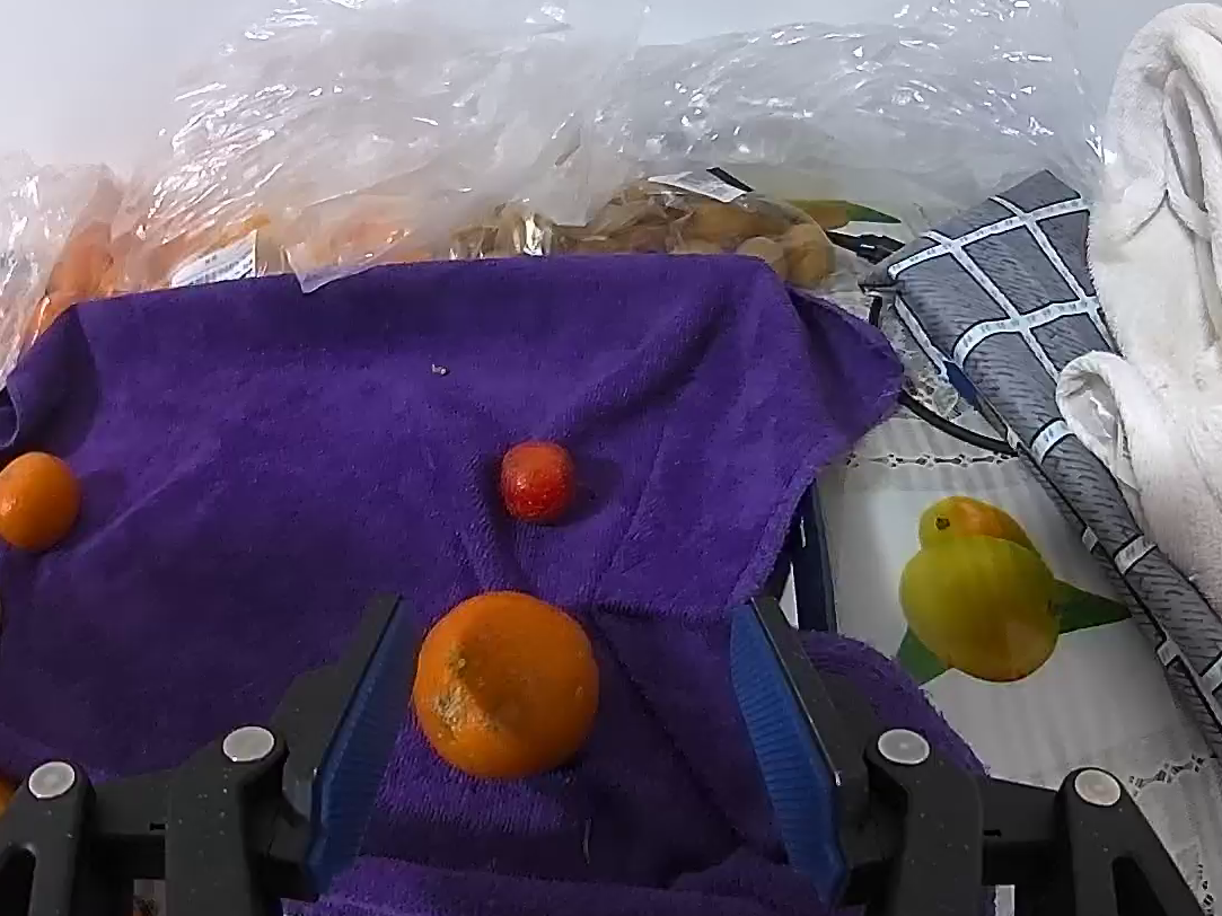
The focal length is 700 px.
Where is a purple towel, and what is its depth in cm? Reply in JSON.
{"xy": [333, 398], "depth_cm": 24.9}
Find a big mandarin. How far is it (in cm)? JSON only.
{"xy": [508, 686], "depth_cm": 13.0}
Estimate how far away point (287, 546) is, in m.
0.200
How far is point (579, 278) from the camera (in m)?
0.238
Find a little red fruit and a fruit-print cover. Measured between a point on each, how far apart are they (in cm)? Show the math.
Little red fruit: pixel (536, 478), depth ≈ 18.7 cm
Fruit-print cover: pixel (985, 601), depth ≈ 16.5 cm
Gap across the image ≈ 12.9 cm
Depth gap = 18.7 − 16.5 = 2.2 cm
Total distance = √(gap across the image² + depth gap²) = √(12.9² + 2.2²) = 13.1 cm
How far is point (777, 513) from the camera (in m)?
0.160
